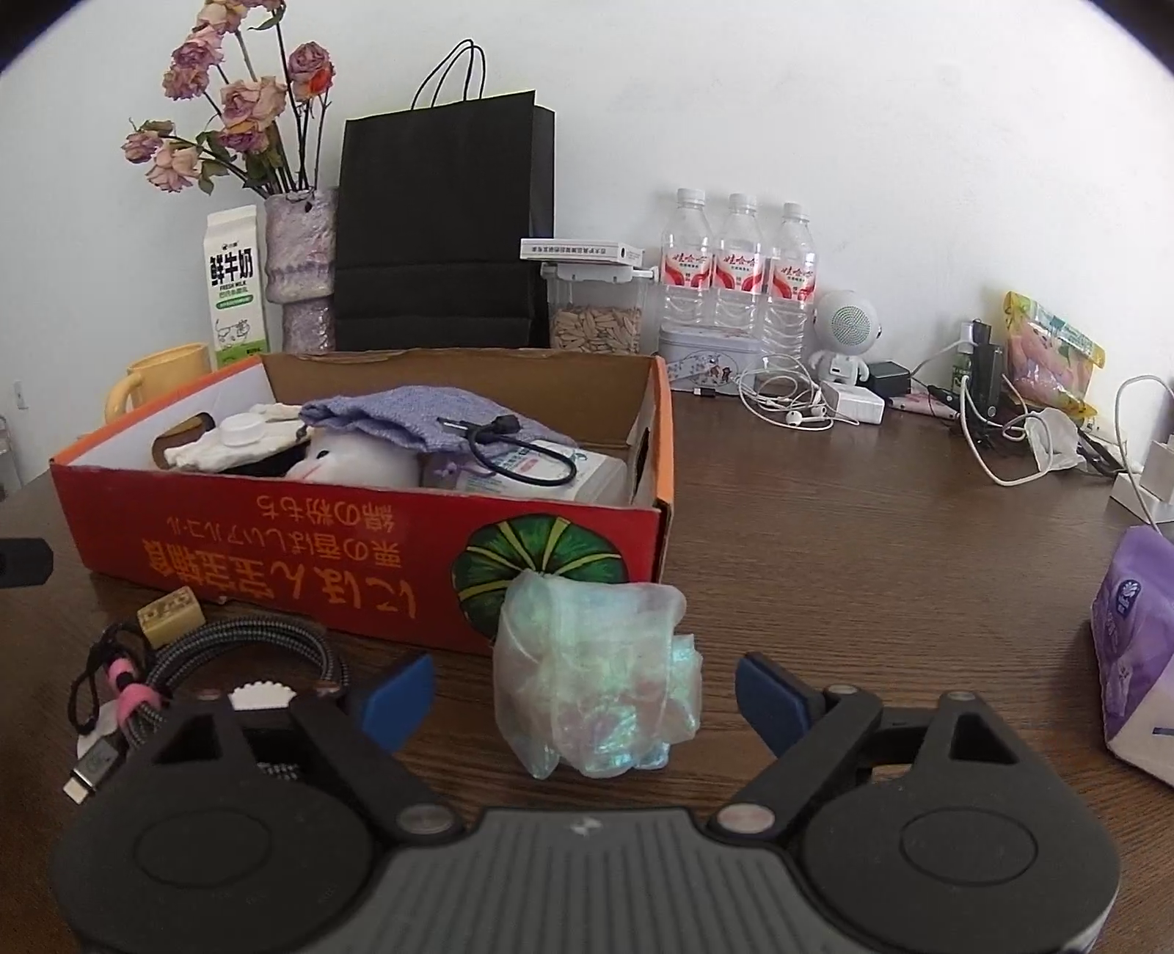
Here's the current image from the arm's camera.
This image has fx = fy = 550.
Question: How broad is the plastic bag at pixel (596,684)?
A. 0.048 metres
B. 0.028 metres
C. 0.083 metres
D. 0.143 metres
Answer: A. 0.048 metres

Question: Give the depth of the red box relative to the camera.
A. 0.088 metres
B. 0.178 metres
C. 0.362 metres
D. 0.043 metres
Answer: B. 0.178 metres

